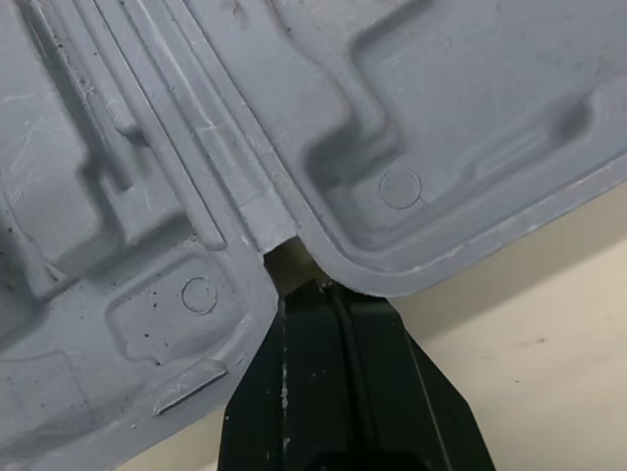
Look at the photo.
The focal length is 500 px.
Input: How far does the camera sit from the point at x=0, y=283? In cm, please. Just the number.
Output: 10.2
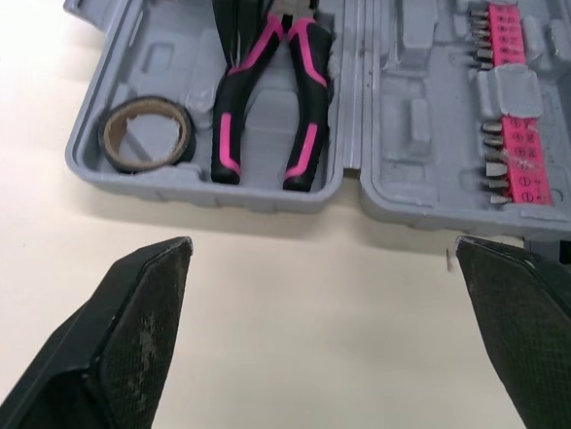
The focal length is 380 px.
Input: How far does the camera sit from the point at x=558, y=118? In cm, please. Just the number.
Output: 19.8
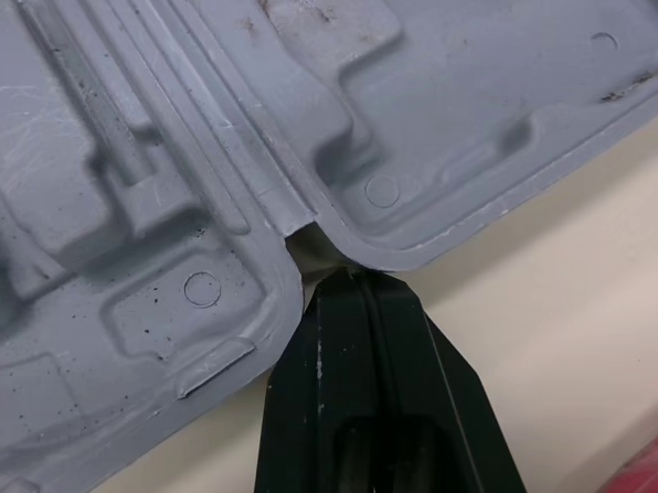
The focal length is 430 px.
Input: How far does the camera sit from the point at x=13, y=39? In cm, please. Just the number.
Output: 9.3
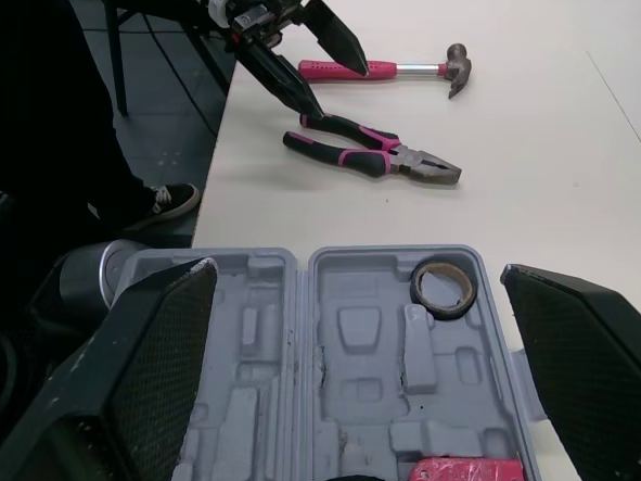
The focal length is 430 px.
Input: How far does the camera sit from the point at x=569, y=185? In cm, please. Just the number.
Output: 35.4
